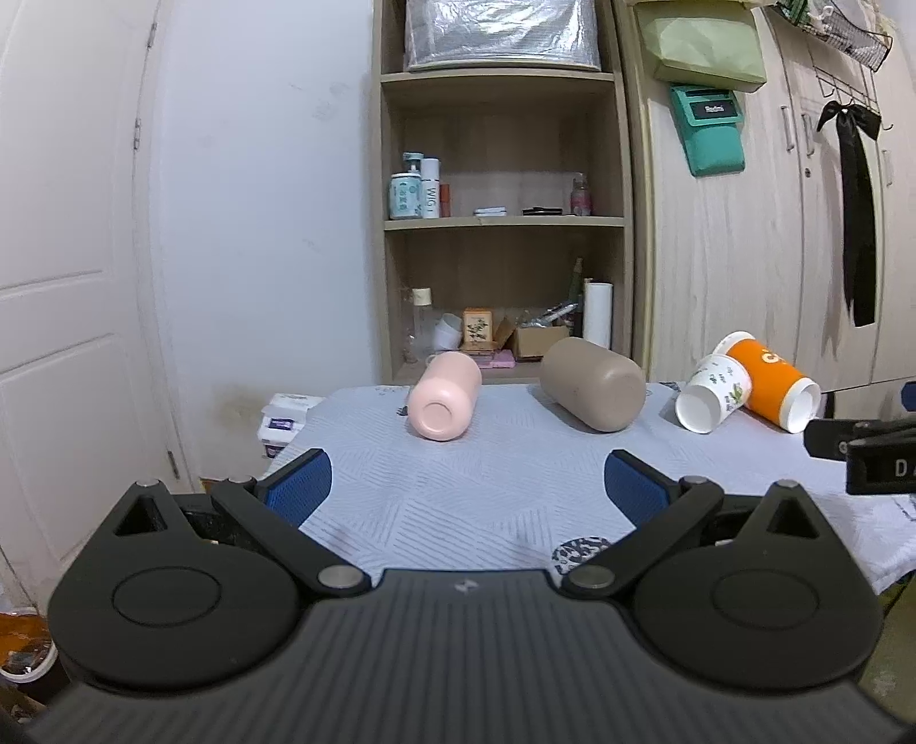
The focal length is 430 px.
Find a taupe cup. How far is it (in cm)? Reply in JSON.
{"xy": [593, 384], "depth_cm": 38.5}
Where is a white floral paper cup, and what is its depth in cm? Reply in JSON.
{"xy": [711, 392], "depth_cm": 36.5}
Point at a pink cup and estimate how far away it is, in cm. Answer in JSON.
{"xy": [444, 395], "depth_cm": 37.9}
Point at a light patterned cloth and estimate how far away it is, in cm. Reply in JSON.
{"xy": [458, 487], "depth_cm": 31.8}
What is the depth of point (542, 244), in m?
1.039
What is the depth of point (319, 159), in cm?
104.9
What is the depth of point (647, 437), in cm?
38.5
